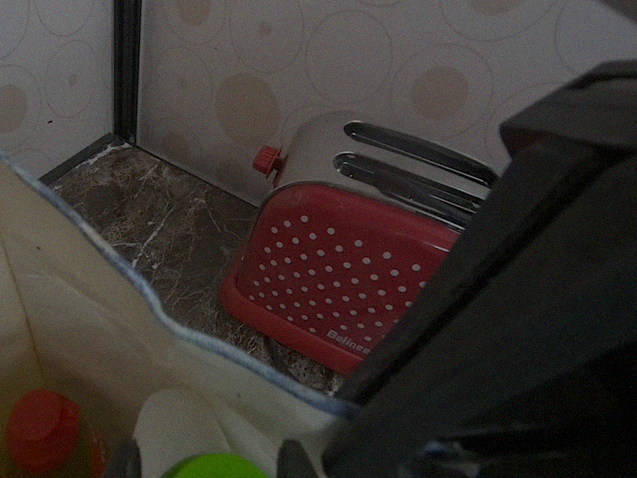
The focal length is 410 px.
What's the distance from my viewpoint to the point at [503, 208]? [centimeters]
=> 10 centimetres
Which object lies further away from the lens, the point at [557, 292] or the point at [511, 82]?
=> the point at [511, 82]
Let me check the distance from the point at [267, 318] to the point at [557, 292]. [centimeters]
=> 38 centimetres
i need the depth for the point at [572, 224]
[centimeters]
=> 9 centimetres
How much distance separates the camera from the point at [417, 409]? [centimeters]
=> 9 centimetres
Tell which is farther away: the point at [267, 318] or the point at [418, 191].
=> the point at [267, 318]
